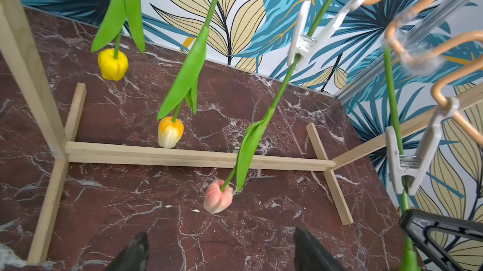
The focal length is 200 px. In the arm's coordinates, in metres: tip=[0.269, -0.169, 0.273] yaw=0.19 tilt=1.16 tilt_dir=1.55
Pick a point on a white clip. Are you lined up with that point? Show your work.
White clip: pixel (412, 166)
Going straight down, the gripper lands at: (143, 268)
Error right in the picture ≈ 0.155 m
Error up in the picture ≈ 0.054 m
Picture right, in the arm's axes = (cos(yaw), sin(yaw)) = (cos(0.19), sin(0.19)) = (0.982, 0.189)
Picture up, in the arm's axes = (-sin(yaw), cos(yaw)) = (-0.189, 0.982)
Move = error right * picture right + error up * picture up = 0.155 * (0.982, 0.189) + 0.054 * (-0.189, 0.982) = (0.142, 0.082) m
Target = tip + move = (0.269, -0.169) + (0.142, 0.082) = (0.411, -0.087) m
Distance to move = sqrt(0.142^2 + 0.082^2) = 0.164 m
Lined up (within 0.02 m)? 0.164 >= 0.02, so no
